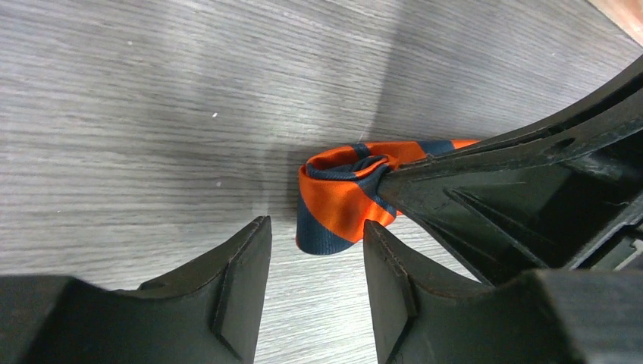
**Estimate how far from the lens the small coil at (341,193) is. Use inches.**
5.7in

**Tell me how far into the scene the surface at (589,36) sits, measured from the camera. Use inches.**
9.0in

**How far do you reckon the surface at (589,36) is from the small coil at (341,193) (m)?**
0.228m

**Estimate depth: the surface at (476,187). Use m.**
0.130m

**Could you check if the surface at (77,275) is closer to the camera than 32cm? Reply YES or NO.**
YES

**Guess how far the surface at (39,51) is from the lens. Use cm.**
10.1cm

